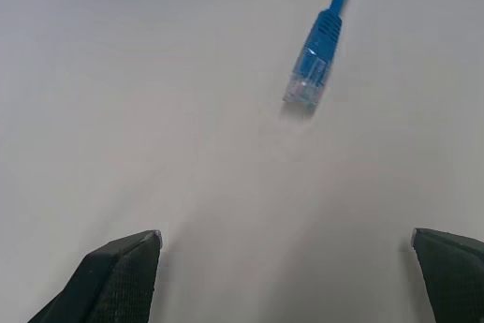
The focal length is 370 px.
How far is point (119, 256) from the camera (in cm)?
7.5
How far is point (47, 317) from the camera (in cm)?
6.2
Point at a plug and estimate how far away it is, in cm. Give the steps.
Pixel: (313, 66)
Edge pixels: (300, 52), (332, 62)
Span in the image = √((332 - 300)² + (62 - 52)²) = 34 px
Physical span ≈ 1.2 cm
Depth = focal length × physical span / span in the image = 370 × 1.2 / 34 = 13.1 cm
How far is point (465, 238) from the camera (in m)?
0.09
